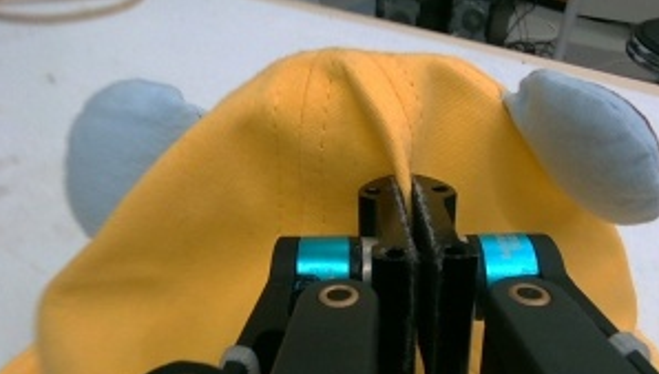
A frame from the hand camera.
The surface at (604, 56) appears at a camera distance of 208.9 centimeters.
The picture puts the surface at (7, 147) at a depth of 30.2 centimeters.
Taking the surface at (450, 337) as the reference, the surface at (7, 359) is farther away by 10.5 centimeters.
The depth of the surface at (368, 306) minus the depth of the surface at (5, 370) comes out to -11.0 centimeters.
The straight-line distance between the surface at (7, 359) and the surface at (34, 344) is 1.0 centimeters.
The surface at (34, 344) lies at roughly 18.9 centimeters from the camera.
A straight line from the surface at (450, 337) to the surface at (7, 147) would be 31.4 centimeters long.
